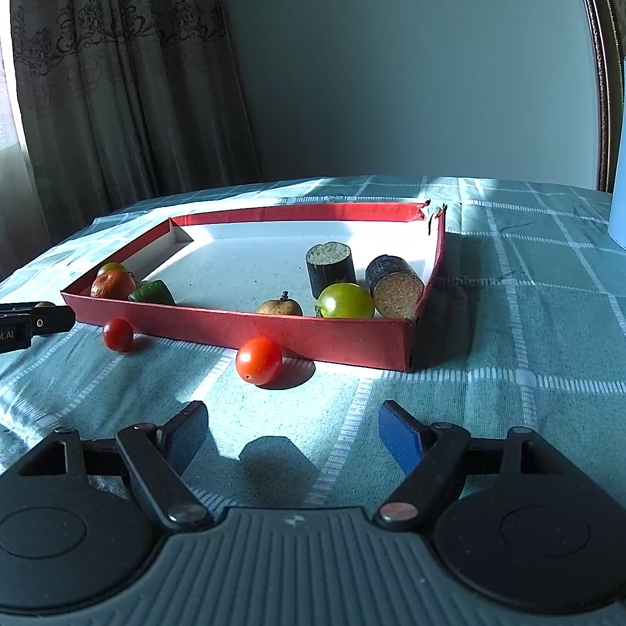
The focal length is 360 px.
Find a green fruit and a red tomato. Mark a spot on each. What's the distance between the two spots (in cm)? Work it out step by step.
Green fruit: pixel (341, 298), depth ≈ 20.8 cm
Red tomato: pixel (258, 359), depth ≈ 19.5 cm
Offset in the image plane ≈ 5.8 cm
Depth offset = 20.8 - 19.5 = 1.3 cm
Distance = sqrt(offset in the image plane^2 + depth offset^2) = sqrt(5.8^2 + 1.3^2) = 5.9 cm
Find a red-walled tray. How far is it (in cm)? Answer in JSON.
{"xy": [379, 342], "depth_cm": 18.4}
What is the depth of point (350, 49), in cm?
89.9
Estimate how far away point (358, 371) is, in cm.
19.8
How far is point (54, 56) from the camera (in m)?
0.670
